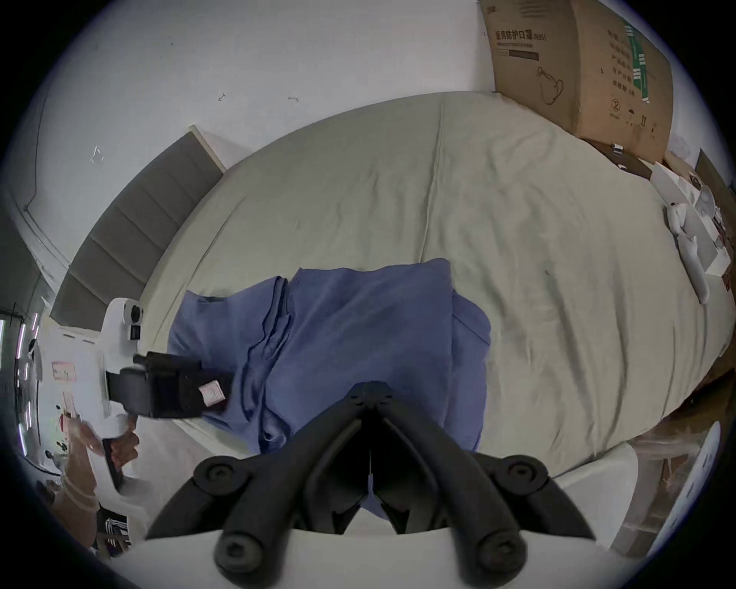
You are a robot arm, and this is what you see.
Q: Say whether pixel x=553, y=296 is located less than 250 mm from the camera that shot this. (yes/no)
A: yes
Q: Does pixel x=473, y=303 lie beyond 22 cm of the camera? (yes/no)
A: no
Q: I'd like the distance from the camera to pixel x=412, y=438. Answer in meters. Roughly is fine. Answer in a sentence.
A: Pixel x=412, y=438 has a depth from the camera of 0.06 m.
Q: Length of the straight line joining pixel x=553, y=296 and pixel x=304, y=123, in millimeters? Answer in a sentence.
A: The segment joining pixel x=553, y=296 and pixel x=304, y=123 has a length of 1186 mm.
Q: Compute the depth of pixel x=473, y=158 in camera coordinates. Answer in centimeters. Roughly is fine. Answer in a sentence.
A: Along the camera's viewing axis, pixel x=473, y=158 is 29 cm out.
